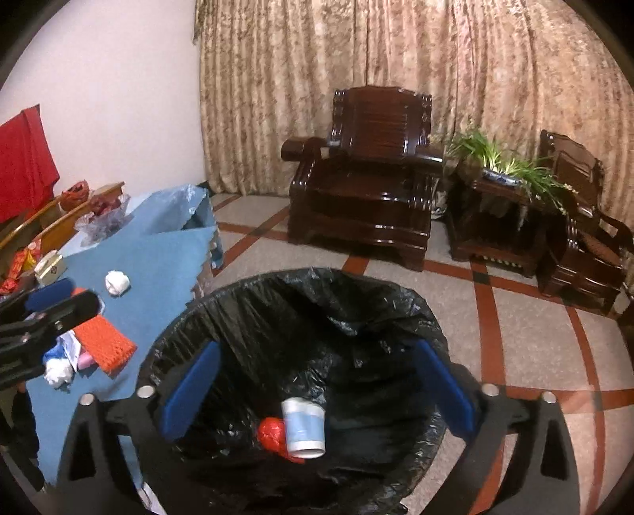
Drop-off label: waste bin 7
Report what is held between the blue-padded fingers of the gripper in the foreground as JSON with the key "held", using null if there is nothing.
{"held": null}
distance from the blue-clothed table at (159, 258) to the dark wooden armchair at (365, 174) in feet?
approx. 5 feet
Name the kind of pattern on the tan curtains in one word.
Floral
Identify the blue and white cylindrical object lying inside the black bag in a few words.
A paper cup
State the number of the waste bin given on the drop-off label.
Bin 7
